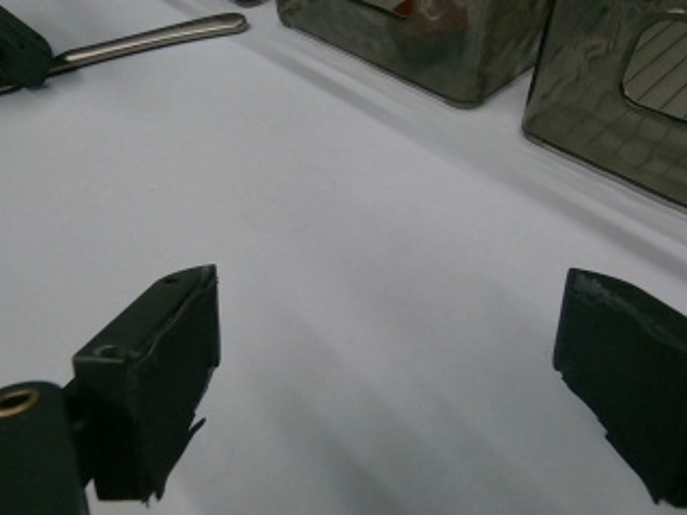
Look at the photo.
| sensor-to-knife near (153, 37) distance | 27.2 centimetres |
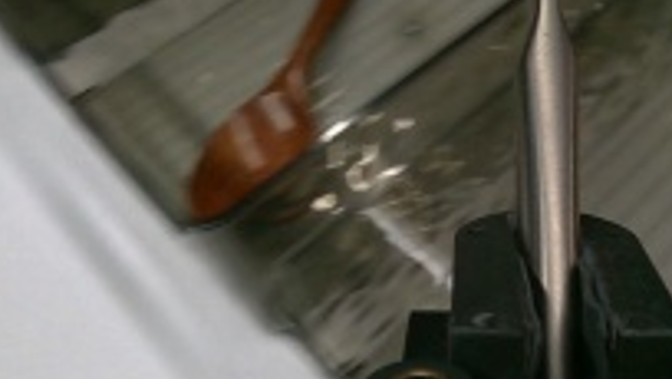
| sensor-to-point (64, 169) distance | 30.4 centimetres |
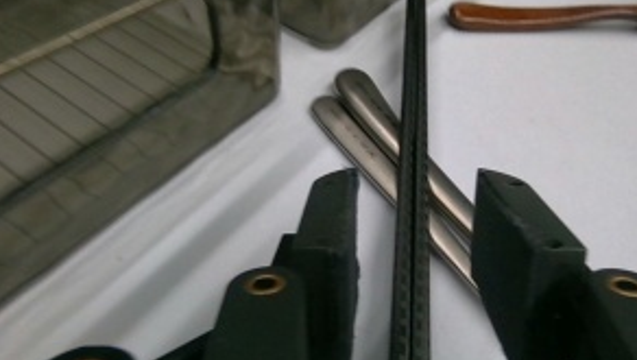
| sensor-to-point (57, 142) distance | 16.9 centimetres |
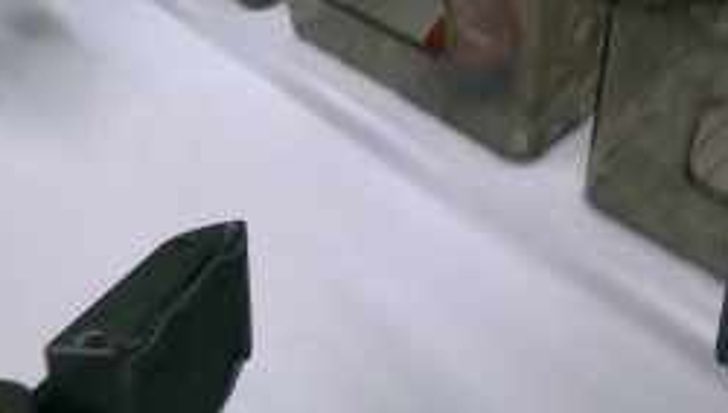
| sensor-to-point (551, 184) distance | 22.0 centimetres |
